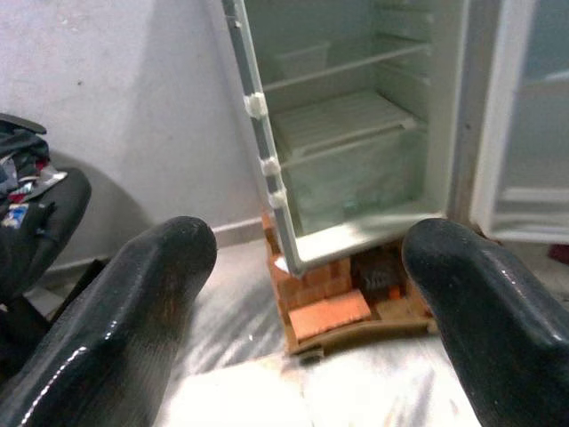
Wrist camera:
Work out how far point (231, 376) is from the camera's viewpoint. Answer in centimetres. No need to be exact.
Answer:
93 centimetres
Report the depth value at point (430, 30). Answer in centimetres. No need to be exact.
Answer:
74 centimetres
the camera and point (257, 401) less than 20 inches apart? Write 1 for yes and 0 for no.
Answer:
0
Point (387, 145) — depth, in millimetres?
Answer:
861 millimetres
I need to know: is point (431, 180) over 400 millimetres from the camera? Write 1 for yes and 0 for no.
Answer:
1
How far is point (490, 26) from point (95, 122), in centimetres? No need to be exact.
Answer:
99 centimetres
